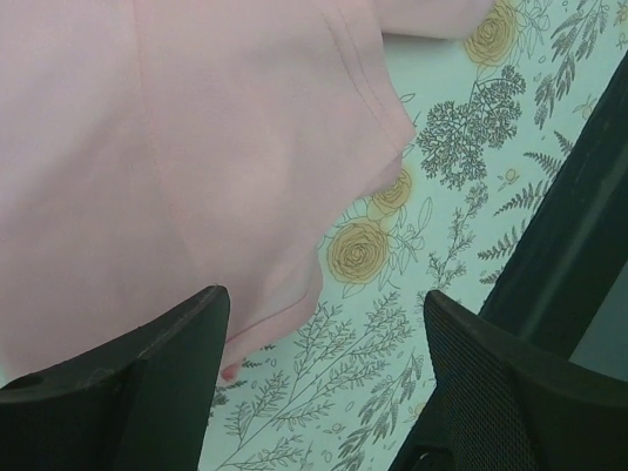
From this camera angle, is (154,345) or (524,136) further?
(524,136)

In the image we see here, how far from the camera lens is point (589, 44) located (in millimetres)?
289

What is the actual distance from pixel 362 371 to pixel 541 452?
0.773ft

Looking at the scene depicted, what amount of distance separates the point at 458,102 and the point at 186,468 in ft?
0.77

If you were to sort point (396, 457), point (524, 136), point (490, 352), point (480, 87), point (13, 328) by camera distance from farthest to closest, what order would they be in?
point (396, 457), point (524, 136), point (480, 87), point (13, 328), point (490, 352)

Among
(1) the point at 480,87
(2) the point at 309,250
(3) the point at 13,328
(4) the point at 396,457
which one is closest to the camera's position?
(3) the point at 13,328

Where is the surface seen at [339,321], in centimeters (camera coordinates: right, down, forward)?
(1.6, 5.2, 27.6)

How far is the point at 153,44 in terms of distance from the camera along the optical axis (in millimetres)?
159

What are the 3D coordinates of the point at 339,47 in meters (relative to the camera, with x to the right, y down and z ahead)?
(0.011, -0.076, 0.187)

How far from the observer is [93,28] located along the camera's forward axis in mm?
152

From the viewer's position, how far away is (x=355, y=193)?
22.3 centimetres

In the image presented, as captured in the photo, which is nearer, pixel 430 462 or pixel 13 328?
pixel 13 328

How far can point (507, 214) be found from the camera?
0.30 metres

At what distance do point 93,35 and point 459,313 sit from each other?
14.3cm

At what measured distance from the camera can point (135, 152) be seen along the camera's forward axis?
0.547 feet

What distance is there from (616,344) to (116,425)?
45.6 centimetres

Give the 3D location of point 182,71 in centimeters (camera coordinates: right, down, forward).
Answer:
(-4.6, -5.8, 16.5)

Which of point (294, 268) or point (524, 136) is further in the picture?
point (524, 136)

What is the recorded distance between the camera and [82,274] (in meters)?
0.16

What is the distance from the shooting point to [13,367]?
0.508ft

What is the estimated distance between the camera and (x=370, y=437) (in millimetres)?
315

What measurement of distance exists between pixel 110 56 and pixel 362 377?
0.752 feet

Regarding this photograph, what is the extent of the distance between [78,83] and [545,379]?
15.8 cm
